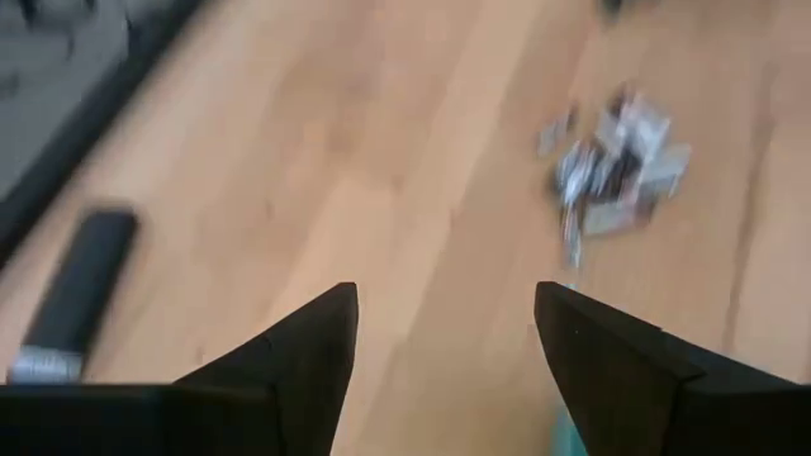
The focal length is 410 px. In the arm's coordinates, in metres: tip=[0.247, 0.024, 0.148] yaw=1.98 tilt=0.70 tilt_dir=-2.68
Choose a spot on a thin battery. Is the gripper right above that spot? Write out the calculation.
Thin battery: pixel (57, 343)
Going straight down, the gripper lands at: (437, 350)
Offset right in the picture ~ -0.251 m
Offset up in the picture ~ 0.005 m
Picture right, in the arm's axes = (cos(yaw), sin(yaw)) = (cos(1.98), sin(1.98)) = (-0.398, 0.917)
Picture up, in the arm's axes = (-sin(yaw), cos(yaw)) = (-0.917, -0.398)
Move = offset right * picture right + offset up * picture up = -0.251 * (-0.398, 0.917) + 0.005 * (-0.917, -0.398) = (0.095, -0.232) m
Goal = tip + move = (0.247, 0.024) + (0.095, -0.232) = (0.342, -0.208) m
Length of the move = sqrt(0.095**2 + (-0.232)**2) = 0.251 m
Lined up (within 0.02 m)? 0.251 >= 0.02, so no
